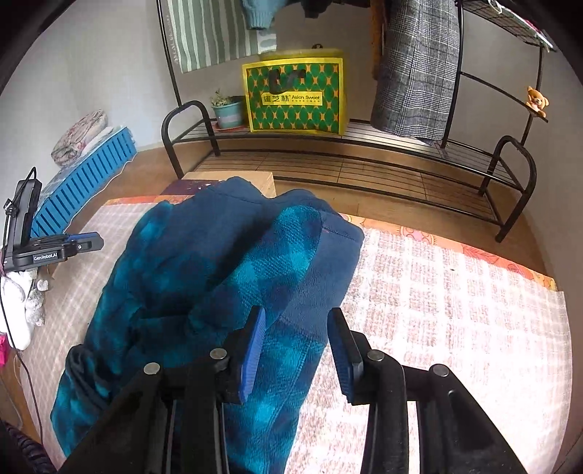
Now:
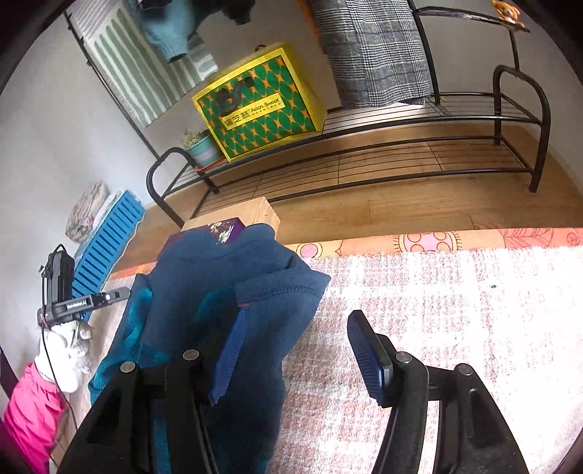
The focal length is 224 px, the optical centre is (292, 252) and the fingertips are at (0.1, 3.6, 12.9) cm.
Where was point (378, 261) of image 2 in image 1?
[387, 236]
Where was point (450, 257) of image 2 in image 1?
[428, 246]
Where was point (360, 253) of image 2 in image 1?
[376, 228]
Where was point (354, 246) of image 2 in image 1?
[372, 223]
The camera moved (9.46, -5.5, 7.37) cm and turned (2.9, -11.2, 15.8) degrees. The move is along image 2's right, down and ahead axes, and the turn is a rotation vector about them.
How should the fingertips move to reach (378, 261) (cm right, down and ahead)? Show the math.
Same point in image 1: (387, 236)
Lens distortion: too large to triangulate
Depth ≈ 17.0 cm
Right of the camera ≈ 6.8 cm
Down from the camera ≈ 0.7 cm
From the fingertips = (right, down, depth) − fingertips = (6.8, 0.7, 17.0) − (0.1, 3.6, 12.9) = (6.7, -2.9, 4.1) cm
Between the fingers? no
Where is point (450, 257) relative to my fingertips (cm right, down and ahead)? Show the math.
Same point in image 1: (428, 246)
Lens distortion: too large to triangulate
Depth ≈ 14.5 cm
Right of the camera ≈ 12.4 cm
Down from the camera ≈ 0.4 cm
From the fingertips = (right, down, depth) − fingertips = (12.4, 0.4, 14.5) − (0.1, 3.6, 12.9) = (12.3, -3.2, 1.6) cm
Between the fingers? no
